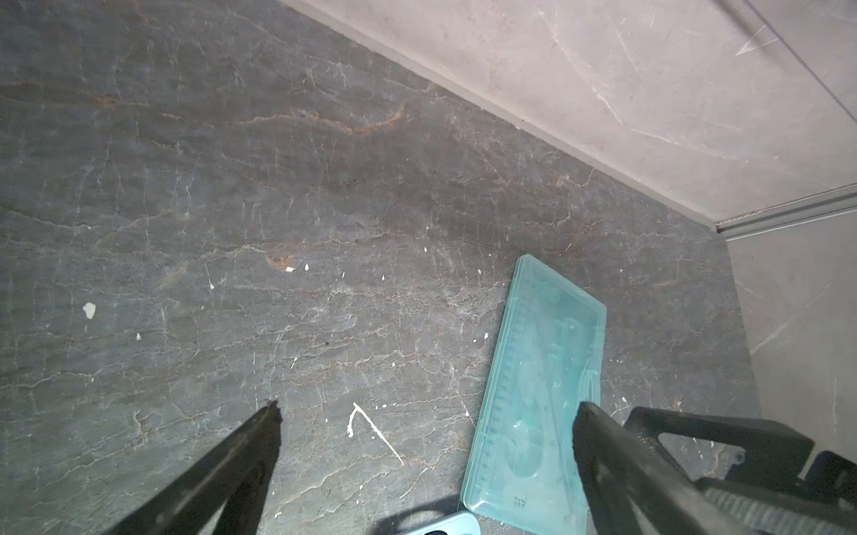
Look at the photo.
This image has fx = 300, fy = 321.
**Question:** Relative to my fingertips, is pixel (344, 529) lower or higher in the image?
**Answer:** lower

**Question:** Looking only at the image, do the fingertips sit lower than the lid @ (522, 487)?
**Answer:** no

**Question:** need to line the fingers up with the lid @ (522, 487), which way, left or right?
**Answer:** right

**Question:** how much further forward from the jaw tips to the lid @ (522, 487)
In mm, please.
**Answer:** 113 mm

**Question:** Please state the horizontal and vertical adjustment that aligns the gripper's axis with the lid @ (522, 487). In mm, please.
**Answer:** 98 mm right, 252 mm down

